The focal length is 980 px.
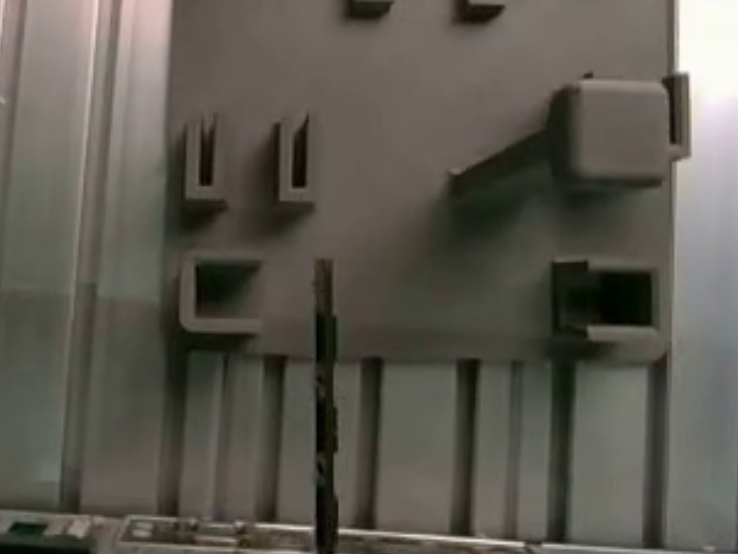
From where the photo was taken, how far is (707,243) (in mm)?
423

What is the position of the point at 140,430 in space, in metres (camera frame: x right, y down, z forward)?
(-0.092, 0.062, 0.390)

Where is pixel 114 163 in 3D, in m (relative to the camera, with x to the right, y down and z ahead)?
(-0.105, -0.047, 0.391)

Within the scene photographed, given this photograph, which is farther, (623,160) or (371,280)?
(371,280)

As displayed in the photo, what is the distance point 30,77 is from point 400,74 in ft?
0.503

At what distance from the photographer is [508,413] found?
41.1 cm

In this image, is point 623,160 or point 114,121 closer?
point 623,160

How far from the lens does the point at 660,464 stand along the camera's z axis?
419 millimetres

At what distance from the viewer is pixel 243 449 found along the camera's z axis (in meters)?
0.395

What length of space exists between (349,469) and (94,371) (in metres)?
0.111

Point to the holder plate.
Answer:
[418, 104]

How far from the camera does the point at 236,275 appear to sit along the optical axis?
1.222 feet

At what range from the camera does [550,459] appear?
41.3 cm

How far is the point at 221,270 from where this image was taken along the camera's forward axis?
363 millimetres

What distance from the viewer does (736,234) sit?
0.425 meters

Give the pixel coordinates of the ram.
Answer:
(324, 398)

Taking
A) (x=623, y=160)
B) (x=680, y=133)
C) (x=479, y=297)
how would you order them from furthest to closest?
(x=479, y=297), (x=680, y=133), (x=623, y=160)

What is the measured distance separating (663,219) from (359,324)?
0.441ft

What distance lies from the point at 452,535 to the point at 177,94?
8.25 inches
